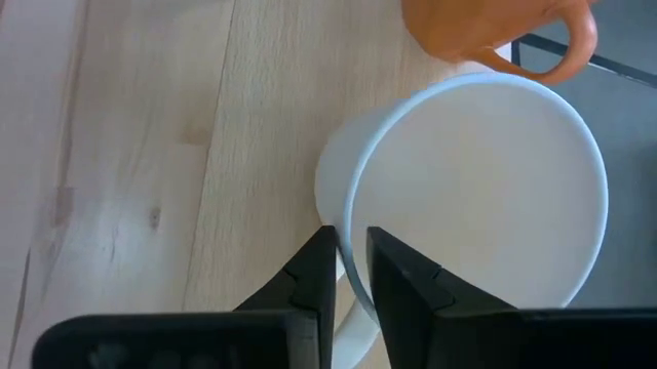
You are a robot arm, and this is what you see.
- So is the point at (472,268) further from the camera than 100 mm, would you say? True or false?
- True
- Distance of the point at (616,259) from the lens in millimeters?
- Around 1733 mm
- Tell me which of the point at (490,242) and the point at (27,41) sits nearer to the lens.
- The point at (490,242)
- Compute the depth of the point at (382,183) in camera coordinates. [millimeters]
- Around 156 mm
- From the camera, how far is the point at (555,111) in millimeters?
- Around 113 mm
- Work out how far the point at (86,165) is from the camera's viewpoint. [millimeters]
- Around 271 mm
